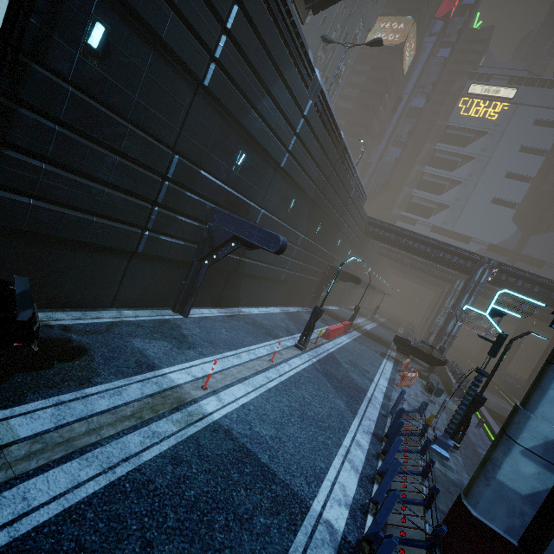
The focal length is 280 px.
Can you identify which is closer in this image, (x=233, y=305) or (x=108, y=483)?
(x=108, y=483)

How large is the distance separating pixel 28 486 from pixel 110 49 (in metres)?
9.13

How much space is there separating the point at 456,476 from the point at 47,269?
47.6 feet

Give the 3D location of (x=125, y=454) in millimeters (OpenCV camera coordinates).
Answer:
(-2774, 3249, 5059)

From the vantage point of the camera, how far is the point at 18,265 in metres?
7.22

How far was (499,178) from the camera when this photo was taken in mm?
61375

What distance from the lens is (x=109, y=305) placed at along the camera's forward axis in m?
9.91

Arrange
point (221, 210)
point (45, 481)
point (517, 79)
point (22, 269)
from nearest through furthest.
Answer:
point (45, 481), point (22, 269), point (221, 210), point (517, 79)

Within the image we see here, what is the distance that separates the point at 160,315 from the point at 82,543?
818 centimetres

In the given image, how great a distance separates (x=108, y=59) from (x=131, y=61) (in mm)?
588

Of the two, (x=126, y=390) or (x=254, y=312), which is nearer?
(x=126, y=390)

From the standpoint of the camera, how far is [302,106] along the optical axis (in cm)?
1365

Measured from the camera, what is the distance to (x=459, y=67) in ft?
261

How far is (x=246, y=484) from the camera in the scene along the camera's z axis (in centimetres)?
558

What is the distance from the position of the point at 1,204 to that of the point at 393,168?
74.5m

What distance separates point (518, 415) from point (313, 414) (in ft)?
17.7

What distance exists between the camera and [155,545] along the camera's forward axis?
397cm

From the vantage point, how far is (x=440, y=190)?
6669 cm

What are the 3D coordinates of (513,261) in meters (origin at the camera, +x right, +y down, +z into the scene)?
(53.28, -3.41, 62.34)

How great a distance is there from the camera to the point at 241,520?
4.85 metres

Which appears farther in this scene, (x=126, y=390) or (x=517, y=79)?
(x=517, y=79)

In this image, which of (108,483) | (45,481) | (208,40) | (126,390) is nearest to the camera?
(45,481)

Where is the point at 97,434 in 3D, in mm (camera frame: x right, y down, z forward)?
(-3349, 2945, 5164)
